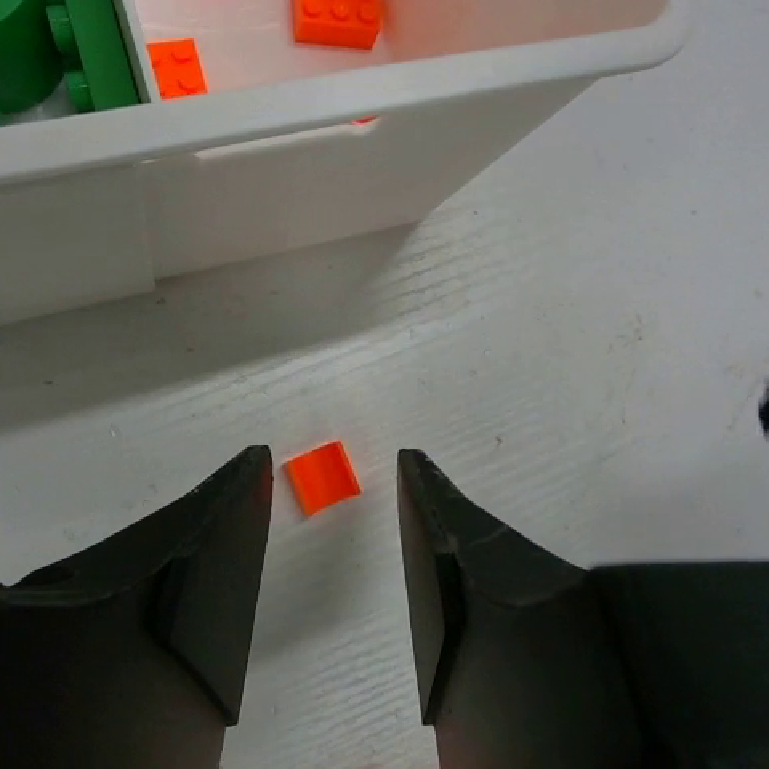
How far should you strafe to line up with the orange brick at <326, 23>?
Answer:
The side-to-side move that centers the gripper on the orange brick at <326, 23> is 0.006m to the left.
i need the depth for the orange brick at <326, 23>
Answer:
By my estimate, the orange brick at <326, 23> is 0.179m from the camera.
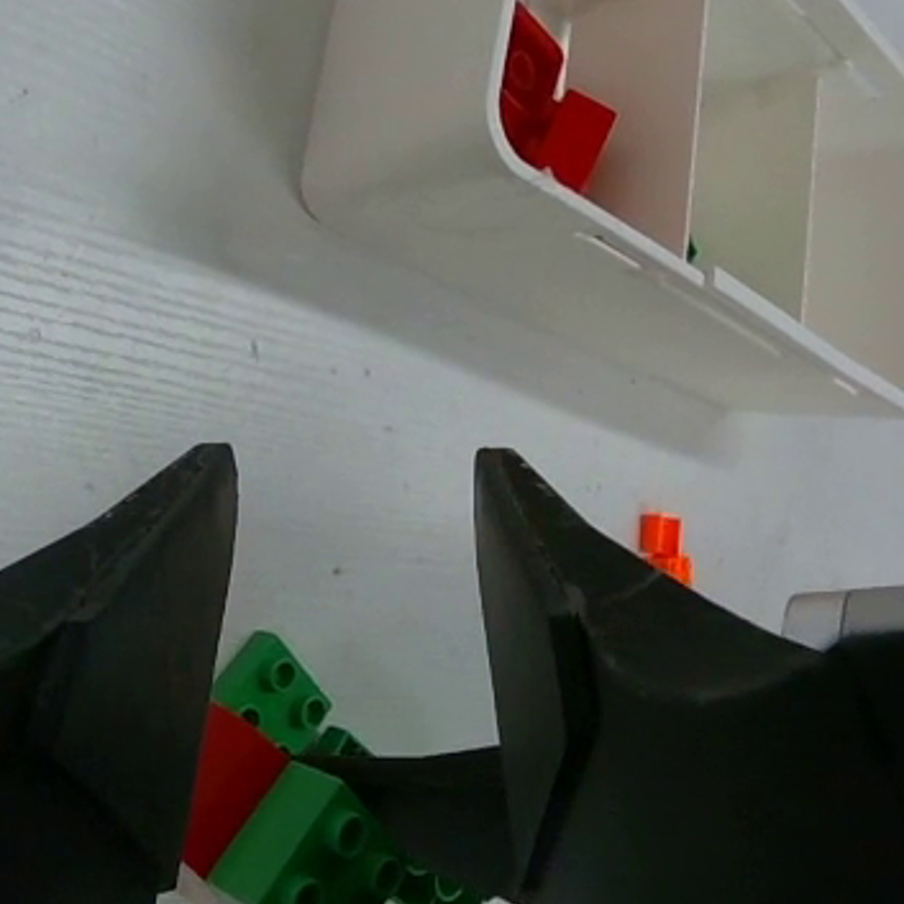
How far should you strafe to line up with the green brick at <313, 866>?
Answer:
The side-to-side move that centers the gripper on the green brick at <313, 866> is 0.014m to the left.
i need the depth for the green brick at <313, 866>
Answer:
By my estimate, the green brick at <313, 866> is 0.212m from the camera.
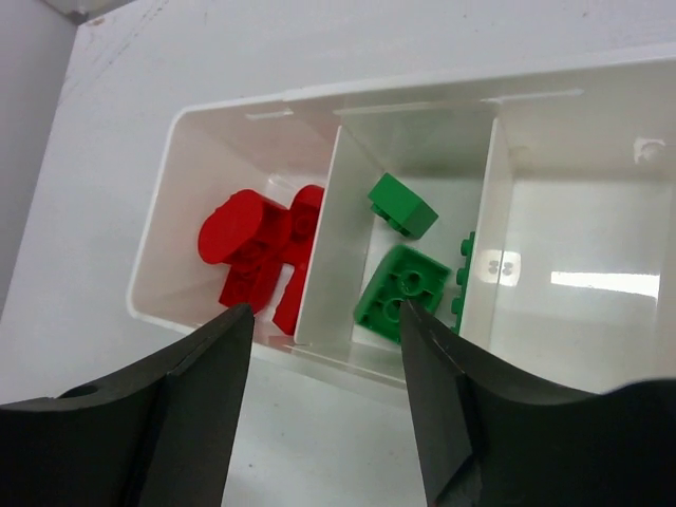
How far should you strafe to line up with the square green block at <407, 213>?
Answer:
The side-to-side move that centers the gripper on the square green block at <407, 213> is 0.044m to the right.
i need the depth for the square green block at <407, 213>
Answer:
By my estimate, the square green block at <407, 213> is 0.239m from the camera.
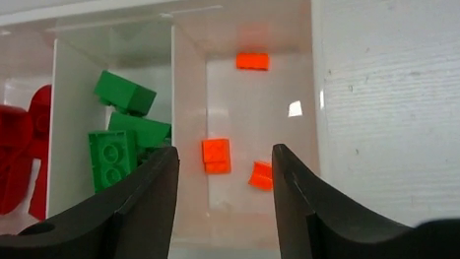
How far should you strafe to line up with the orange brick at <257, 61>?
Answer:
The side-to-side move that centers the gripper on the orange brick at <257, 61> is 0.020m to the right.
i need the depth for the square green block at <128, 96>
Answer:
By my estimate, the square green block at <128, 96> is 0.275m from the camera.
